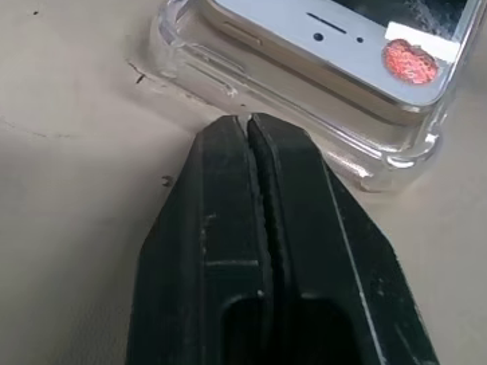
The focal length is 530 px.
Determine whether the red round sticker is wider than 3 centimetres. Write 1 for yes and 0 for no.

0

